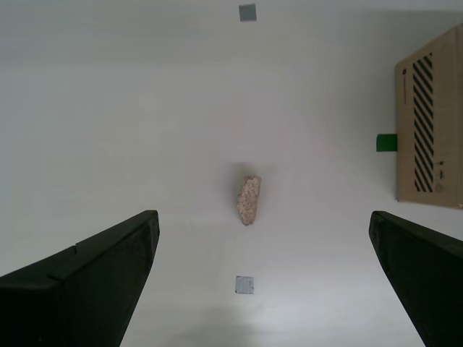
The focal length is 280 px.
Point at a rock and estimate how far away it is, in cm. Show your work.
Pixel: (247, 205)
Edge pixels: (244, 224), (251, 176)
Apparent size = √((251 - 244)² + (224 - 176)²) = 49 px
True size ≈ 6.5 cm
Depth = focal length · true size / apparent size = 280 · 6.5 / 49 = 37.1 cm
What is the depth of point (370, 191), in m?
0.401
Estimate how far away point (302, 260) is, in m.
0.399
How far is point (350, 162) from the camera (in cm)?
40.1
